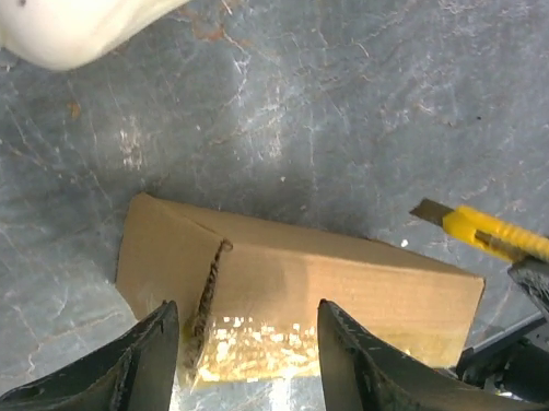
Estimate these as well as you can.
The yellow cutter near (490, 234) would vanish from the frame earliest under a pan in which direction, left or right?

left

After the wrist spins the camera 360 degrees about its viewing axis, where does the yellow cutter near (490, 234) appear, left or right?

right

